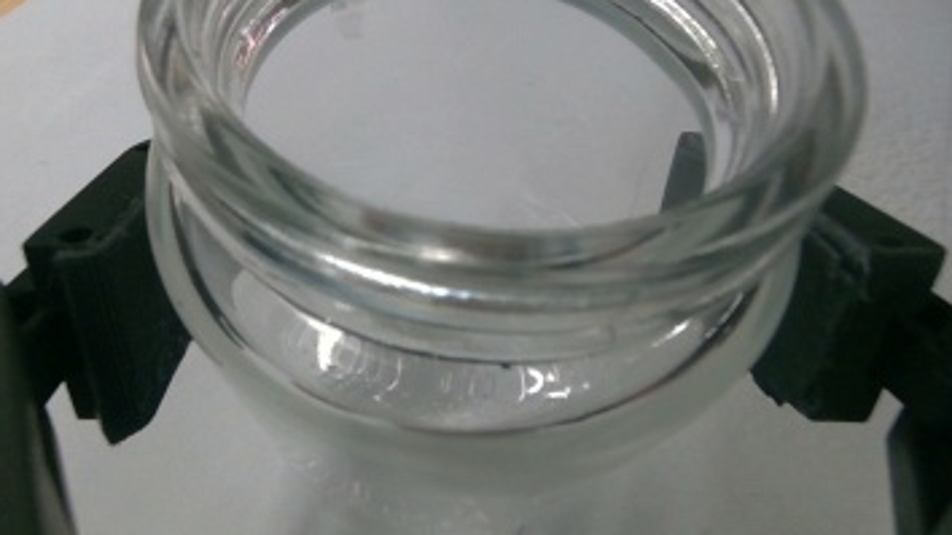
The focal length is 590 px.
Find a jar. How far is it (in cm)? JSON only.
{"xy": [415, 186], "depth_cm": 22.5}
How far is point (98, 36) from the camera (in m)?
0.268
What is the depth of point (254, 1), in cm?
14.0
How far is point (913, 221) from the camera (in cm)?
20.8
